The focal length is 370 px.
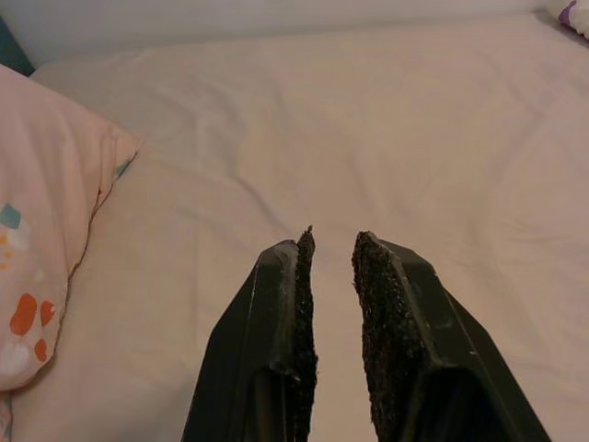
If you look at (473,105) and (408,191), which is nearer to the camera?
(408,191)

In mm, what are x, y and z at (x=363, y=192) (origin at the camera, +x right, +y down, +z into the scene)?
(89, -32, 481)

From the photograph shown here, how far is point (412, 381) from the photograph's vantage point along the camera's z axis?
62 millimetres

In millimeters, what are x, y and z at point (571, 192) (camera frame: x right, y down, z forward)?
(348, -31, 463)

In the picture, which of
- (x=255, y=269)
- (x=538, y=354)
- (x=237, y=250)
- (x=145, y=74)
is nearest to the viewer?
(x=255, y=269)

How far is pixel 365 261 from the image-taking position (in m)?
0.097

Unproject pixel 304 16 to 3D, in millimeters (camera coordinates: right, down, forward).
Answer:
(21, -449, 823)

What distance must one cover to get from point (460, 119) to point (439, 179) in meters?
0.149

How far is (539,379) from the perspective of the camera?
1.080 feet

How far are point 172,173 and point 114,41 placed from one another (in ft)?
1.695

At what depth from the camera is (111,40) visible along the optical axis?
0.841m

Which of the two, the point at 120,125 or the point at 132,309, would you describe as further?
the point at 120,125

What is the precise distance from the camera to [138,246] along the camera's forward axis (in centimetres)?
45.7

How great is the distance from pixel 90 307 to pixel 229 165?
252mm

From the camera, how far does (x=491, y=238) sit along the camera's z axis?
1.391 ft

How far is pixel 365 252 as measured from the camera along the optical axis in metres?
0.098

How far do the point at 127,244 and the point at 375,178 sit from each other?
330 mm

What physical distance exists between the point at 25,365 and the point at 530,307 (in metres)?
0.479

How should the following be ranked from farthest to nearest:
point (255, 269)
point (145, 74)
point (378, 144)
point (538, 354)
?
point (145, 74), point (378, 144), point (538, 354), point (255, 269)

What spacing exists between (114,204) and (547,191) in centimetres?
56.9

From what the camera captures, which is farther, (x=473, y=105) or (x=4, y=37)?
(x=4, y=37)

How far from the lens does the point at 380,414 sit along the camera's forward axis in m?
0.076

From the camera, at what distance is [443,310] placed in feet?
0.221
